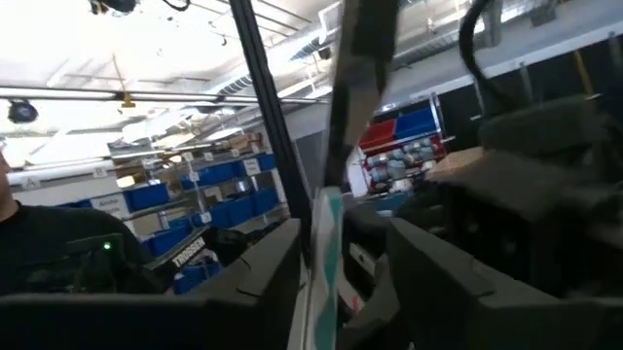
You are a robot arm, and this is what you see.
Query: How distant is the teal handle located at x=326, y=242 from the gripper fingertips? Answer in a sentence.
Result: The distance from the fingertips to the teal handle located at x=326, y=242 is 0.7 centimeters.
